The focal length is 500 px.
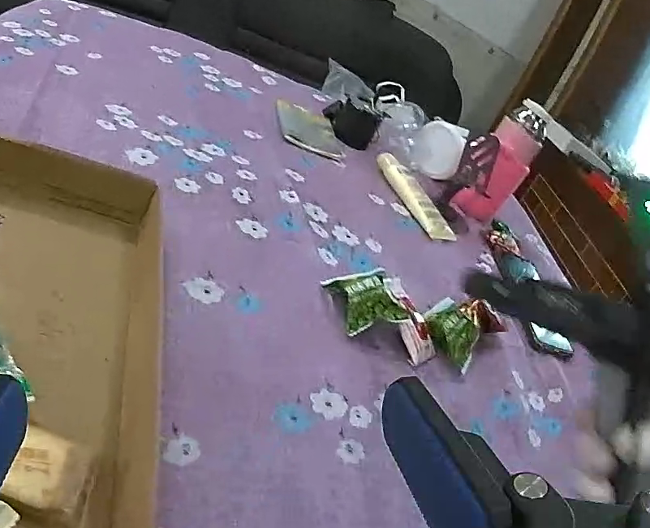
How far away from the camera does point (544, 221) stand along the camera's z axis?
142.5 cm

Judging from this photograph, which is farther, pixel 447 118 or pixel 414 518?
pixel 447 118

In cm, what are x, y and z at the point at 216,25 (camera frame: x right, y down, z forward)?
(-30.0, -72.1, 135.7)

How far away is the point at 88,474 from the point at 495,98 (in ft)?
7.024

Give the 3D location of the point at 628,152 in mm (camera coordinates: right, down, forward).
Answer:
(1081, -356, 1470)

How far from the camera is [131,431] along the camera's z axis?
0.205 m

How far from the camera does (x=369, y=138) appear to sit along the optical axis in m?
0.674

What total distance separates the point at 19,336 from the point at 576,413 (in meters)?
0.495

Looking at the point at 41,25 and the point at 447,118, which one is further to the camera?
the point at 447,118

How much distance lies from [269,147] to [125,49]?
0.797 ft

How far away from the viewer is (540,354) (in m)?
0.508

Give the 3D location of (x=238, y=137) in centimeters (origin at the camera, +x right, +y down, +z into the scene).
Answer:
(-9.1, -13.7, 52.4)

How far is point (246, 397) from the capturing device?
27.7 centimetres

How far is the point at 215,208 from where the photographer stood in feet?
1.298

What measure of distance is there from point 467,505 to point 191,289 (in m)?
0.264

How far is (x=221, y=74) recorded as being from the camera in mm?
645

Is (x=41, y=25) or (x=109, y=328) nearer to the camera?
(x=109, y=328)

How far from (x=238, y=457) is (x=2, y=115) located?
32.5 centimetres

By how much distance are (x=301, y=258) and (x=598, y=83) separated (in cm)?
152.0

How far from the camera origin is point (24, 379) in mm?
194

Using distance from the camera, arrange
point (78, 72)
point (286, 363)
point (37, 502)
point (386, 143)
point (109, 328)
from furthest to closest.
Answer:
point (386, 143) > point (78, 72) > point (286, 363) > point (109, 328) > point (37, 502)

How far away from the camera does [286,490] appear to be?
9.62 inches

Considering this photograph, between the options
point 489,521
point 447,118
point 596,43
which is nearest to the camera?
point 489,521
